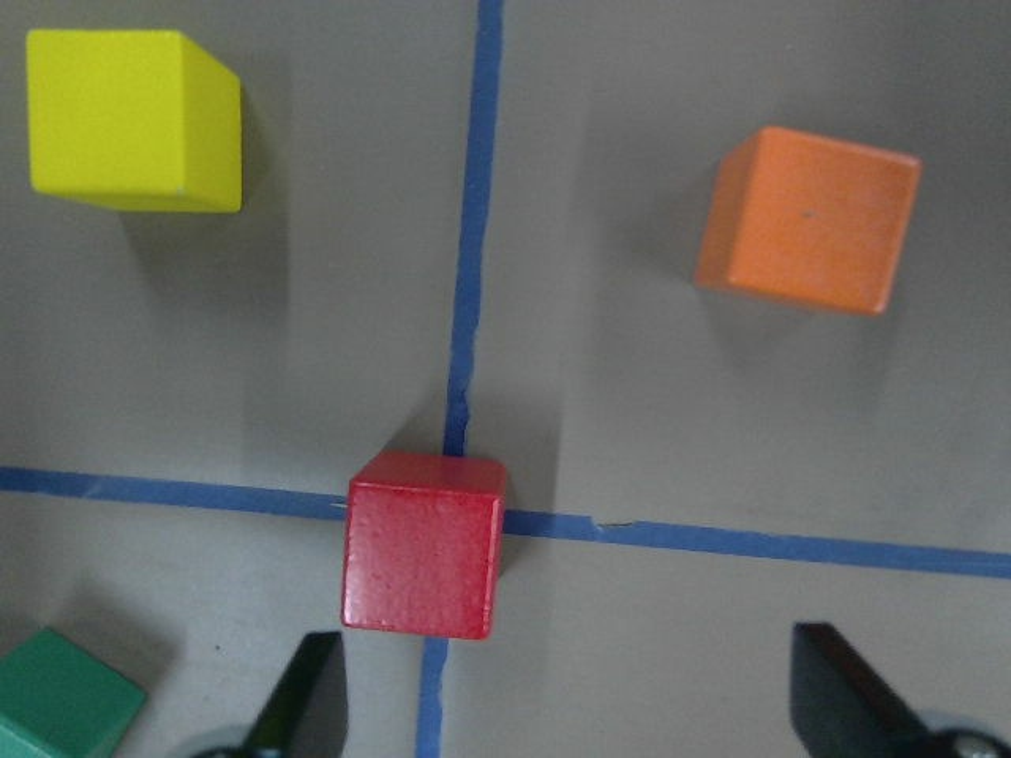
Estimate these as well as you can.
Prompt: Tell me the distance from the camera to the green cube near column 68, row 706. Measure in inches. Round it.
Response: 10 inches

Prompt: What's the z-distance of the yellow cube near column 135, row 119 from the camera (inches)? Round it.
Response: 9 inches

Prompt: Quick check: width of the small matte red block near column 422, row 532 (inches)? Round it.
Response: 2 inches

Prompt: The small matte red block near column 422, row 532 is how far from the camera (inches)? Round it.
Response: 9 inches

